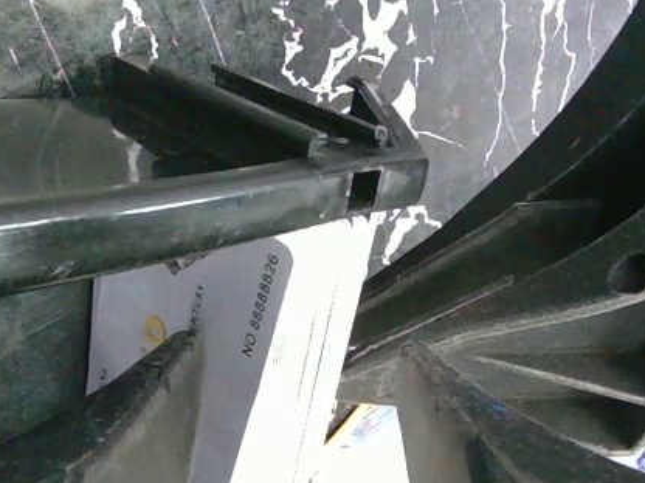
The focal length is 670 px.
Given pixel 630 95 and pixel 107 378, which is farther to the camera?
pixel 107 378

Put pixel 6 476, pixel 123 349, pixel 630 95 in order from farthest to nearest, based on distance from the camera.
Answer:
pixel 123 349 → pixel 630 95 → pixel 6 476

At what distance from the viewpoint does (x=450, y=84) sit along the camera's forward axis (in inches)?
9.77

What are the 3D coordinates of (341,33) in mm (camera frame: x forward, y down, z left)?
(200, -61, -6)

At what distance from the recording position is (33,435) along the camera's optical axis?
0.285 feet

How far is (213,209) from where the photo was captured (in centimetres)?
9.1

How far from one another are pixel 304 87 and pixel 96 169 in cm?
11.0

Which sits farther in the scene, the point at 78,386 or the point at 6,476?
the point at 78,386

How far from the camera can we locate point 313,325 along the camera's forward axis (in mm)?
146

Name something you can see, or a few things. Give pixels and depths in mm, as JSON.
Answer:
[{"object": "black open tray", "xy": [51, 232], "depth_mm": 80}, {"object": "credit cards", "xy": [259, 353], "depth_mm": 140}]

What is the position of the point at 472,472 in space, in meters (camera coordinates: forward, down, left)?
(0.079, 0.027, -0.018)

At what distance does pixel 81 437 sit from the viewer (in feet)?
0.278

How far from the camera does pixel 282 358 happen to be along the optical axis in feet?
0.471

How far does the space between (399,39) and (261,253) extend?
115 mm

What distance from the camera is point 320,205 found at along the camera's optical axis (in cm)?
10.4

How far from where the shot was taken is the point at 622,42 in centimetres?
15.4

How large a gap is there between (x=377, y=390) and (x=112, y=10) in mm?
112

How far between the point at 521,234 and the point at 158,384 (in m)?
0.098
